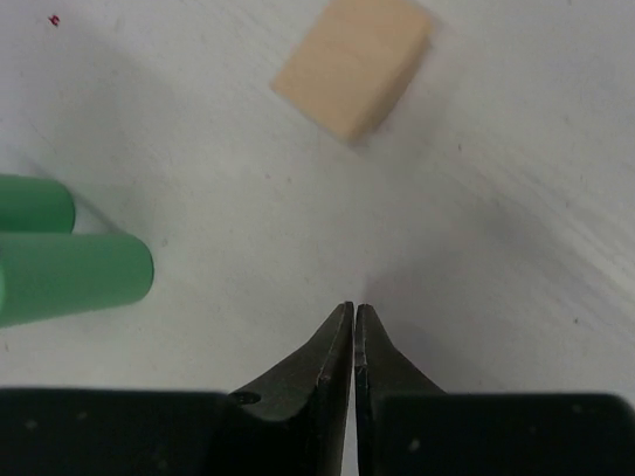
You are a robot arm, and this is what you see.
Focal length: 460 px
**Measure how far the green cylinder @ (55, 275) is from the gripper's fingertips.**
0.09 metres

